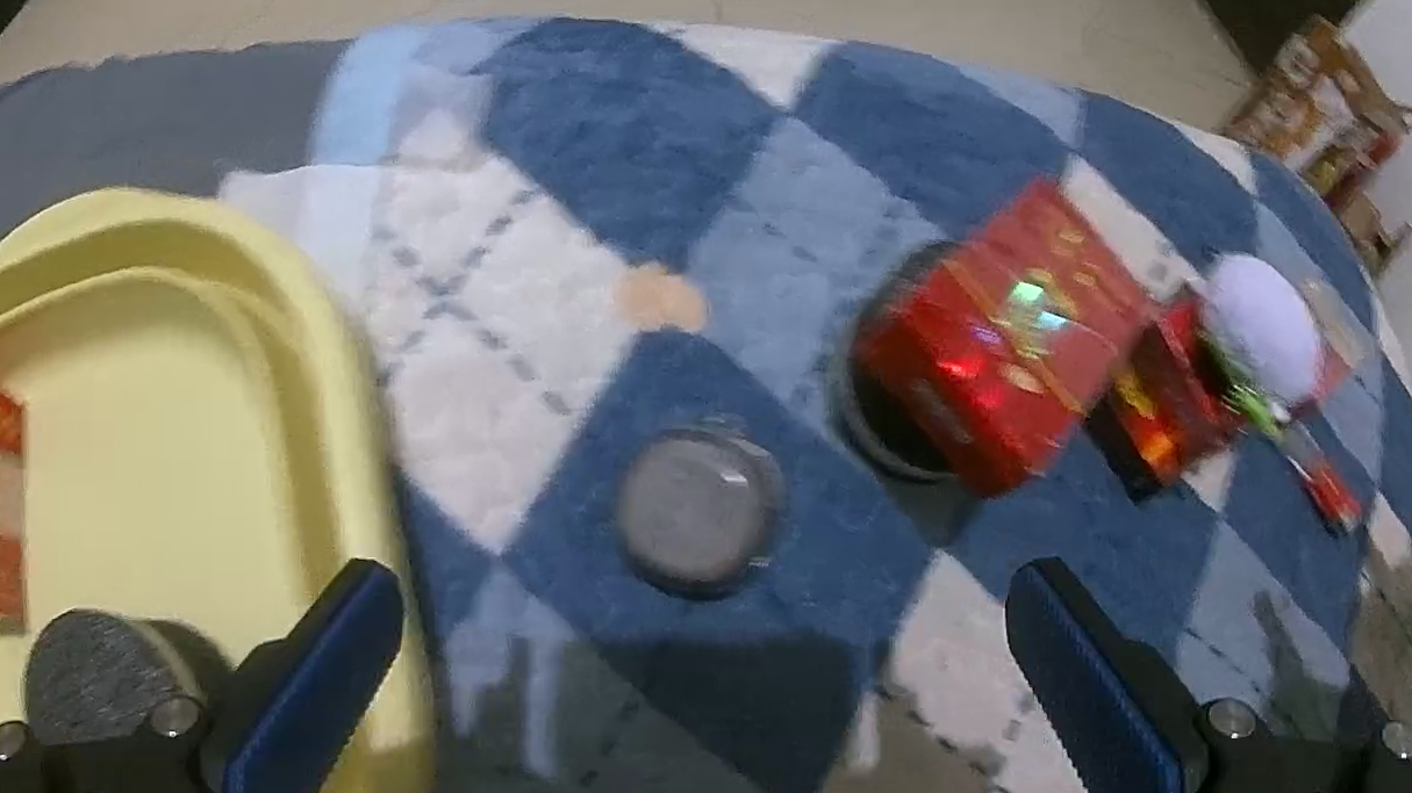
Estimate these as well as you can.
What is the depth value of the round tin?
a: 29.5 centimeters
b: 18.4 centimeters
b
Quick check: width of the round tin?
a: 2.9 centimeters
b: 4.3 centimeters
b
